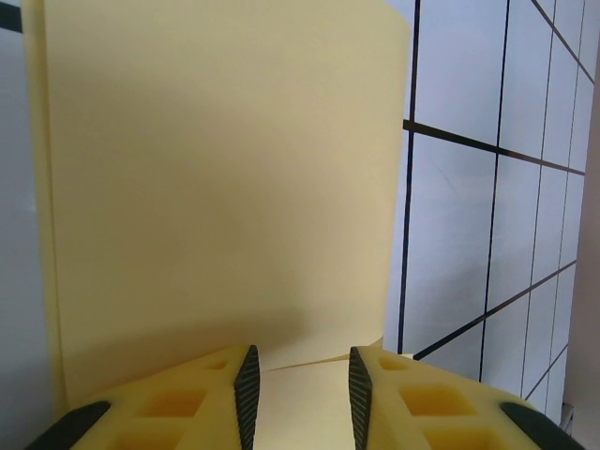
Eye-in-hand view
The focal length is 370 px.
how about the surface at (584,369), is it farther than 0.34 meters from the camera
yep
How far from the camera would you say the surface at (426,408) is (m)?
0.071 meters
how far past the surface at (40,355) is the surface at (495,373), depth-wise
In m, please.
0.186 meters
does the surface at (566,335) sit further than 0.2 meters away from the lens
yep
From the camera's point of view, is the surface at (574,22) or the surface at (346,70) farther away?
the surface at (574,22)
